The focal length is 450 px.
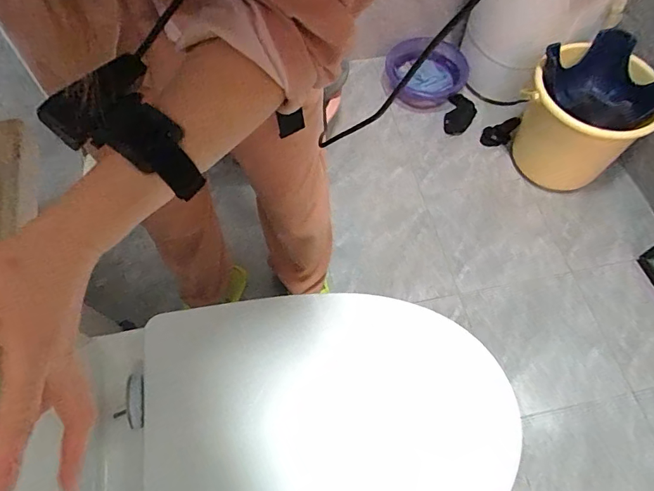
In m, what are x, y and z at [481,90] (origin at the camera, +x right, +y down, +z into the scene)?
(0.480, -0.480, 1.396)

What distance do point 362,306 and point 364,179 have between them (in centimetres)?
73.9

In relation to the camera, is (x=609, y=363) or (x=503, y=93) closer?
(x=609, y=363)

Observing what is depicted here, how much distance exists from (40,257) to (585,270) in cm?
128.8

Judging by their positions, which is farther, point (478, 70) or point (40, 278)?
point (478, 70)

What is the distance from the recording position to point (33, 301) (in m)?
0.253

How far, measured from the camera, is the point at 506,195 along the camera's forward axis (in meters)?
1.310

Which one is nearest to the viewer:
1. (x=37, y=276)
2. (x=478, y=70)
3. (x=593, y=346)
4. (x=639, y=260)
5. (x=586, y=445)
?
(x=37, y=276)

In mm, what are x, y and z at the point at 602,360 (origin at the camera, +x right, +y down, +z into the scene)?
(665, 277, 1085)

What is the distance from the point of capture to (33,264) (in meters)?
0.255

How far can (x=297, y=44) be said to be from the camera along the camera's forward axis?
0.897 ft

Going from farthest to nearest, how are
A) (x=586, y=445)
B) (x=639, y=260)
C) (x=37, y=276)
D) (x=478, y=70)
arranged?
1. (x=478, y=70)
2. (x=639, y=260)
3. (x=586, y=445)
4. (x=37, y=276)

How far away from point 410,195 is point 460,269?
259 mm

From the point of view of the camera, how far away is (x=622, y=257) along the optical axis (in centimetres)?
121.8

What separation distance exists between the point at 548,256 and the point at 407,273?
0.407 m

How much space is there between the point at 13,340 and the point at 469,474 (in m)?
0.519

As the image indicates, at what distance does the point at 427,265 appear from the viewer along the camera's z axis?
1202mm

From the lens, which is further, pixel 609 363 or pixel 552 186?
pixel 552 186

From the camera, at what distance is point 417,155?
1.371 m

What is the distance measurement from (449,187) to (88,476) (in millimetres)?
1101

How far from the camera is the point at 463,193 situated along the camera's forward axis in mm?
1305

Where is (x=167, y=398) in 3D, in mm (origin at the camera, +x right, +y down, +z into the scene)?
(-207, 198, 584)

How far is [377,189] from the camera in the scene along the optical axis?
1.316m
